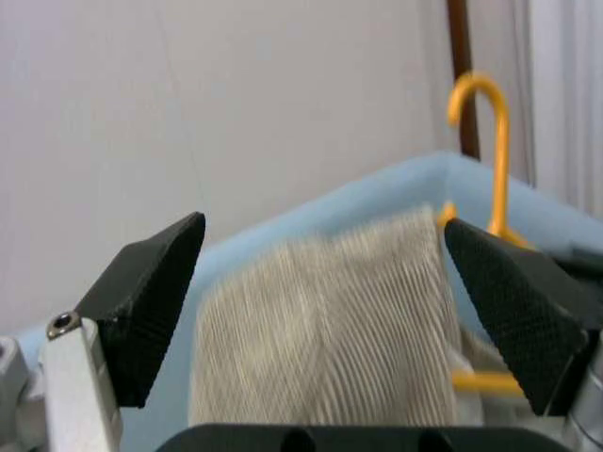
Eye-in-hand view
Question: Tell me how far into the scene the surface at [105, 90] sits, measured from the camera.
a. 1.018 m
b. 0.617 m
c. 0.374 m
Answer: b.

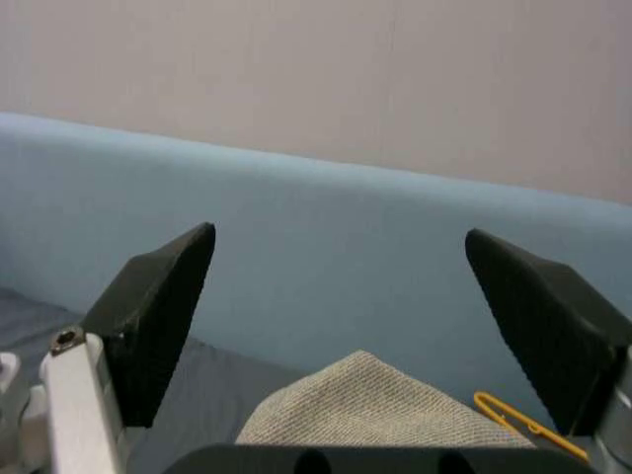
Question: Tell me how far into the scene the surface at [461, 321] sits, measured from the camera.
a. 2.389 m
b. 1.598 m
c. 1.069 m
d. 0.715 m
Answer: d.

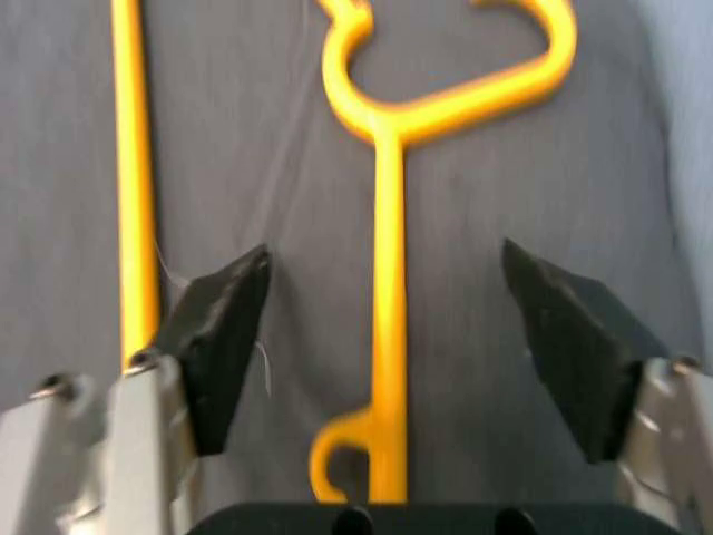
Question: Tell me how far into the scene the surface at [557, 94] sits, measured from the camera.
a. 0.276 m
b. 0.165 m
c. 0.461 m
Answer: b.

